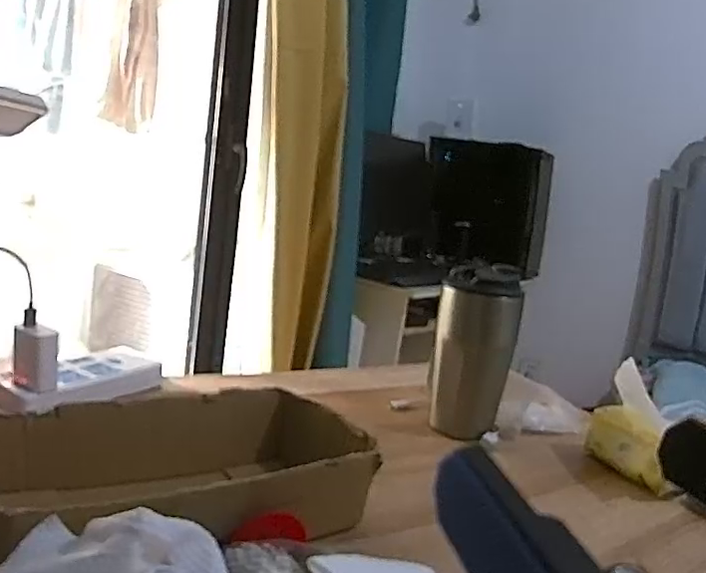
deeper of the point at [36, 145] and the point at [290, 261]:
the point at [36, 145]
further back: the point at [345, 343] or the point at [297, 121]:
the point at [345, 343]
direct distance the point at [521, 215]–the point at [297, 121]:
3.5 feet
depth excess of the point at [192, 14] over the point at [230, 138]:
1.0 feet
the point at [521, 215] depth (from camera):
6.6 feet
